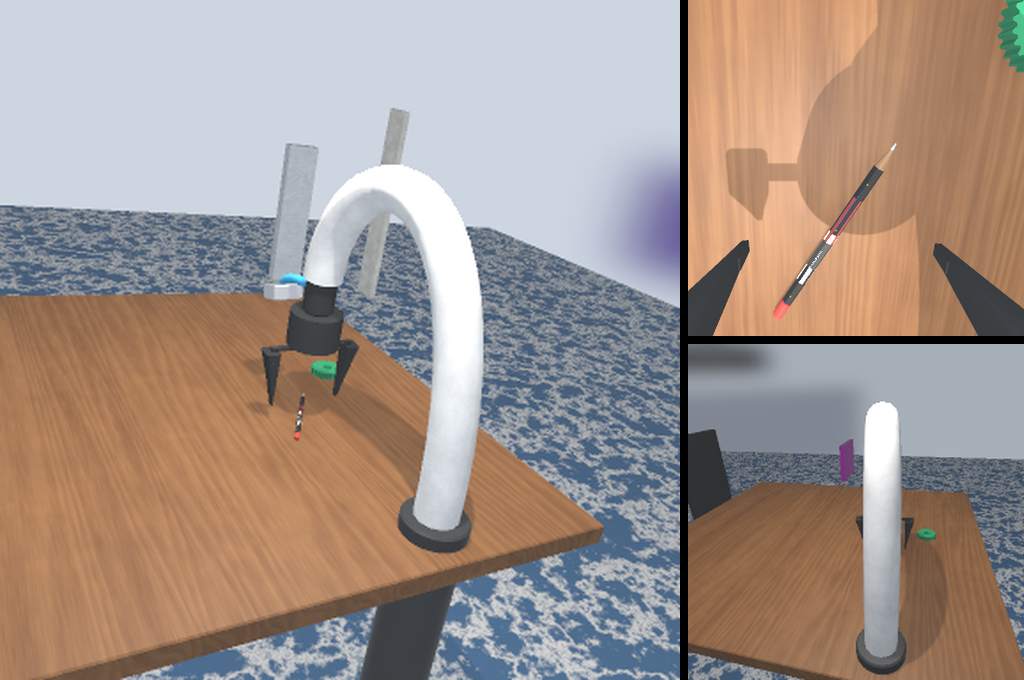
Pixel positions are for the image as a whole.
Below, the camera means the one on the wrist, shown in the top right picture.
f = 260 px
- Do you know how far the fingertips are from the pencil? No need to be exact.
- I'd put it at 0.02 m.
